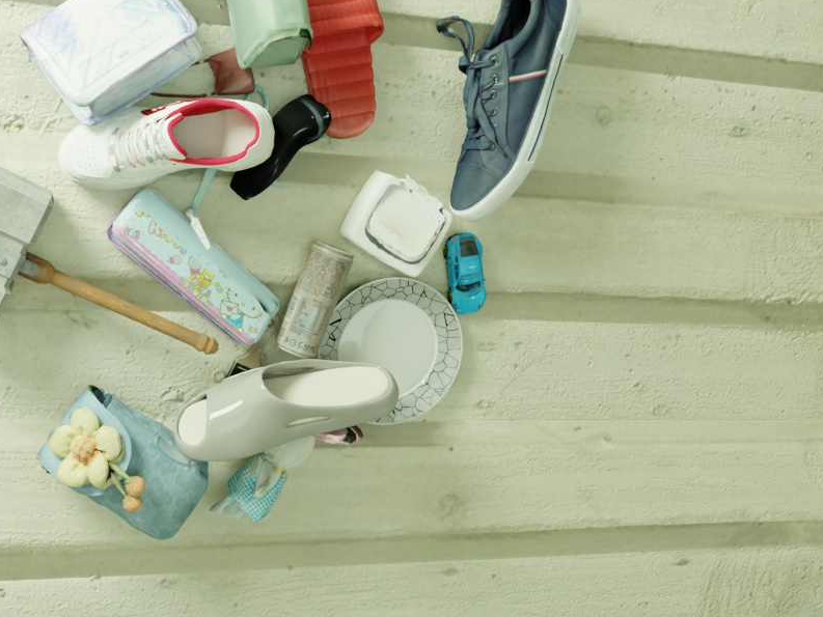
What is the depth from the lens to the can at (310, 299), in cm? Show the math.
Edge pixels: (334, 246), (291, 355)
Real size parallel to the image plane ≈ 14.0 cm
Apparent size = √((334 - 291)² + (355 - 246)²) = 117 px
Focal length ≈ 950 px
Distance from the camera = focal length · real size / apparent size = 950 · 14.0 / 117 = 113.7 cm
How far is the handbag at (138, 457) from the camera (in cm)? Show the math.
Edge pixels: (60, 420), (197, 504)
Real size parallel to the image plane ≈ 18.3 cm
Apparent size = √((197 - 60)² + (504 - 420)²) = 161 px
Distance from the camera = focal length · real size / apparent size = 950 · 18.3 / 161 = 108.0 cm
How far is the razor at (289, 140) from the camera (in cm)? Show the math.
Edge pixels: (231, 189), (322, 103)
Real size parallel to the image plane ≈ 14.2 cm
Apparent size = √((322 - 231)² + (189 - 103)²) = 125 px
Distance from the camera = focal length · real size / apparent size = 950 · 14.2 / 125 = 107.9 cm
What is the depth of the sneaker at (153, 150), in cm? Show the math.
Edge pixels: (59, 161), (273, 124)
Real size parallel to the image plane ≈ 23.0 cm
Apparent size = √((273 - 59)² + (161 - 124)²) = 217 px
Distance from the camera = focal length · real size / apparent size = 950 · 23.0 / 217 = 100.7 cm
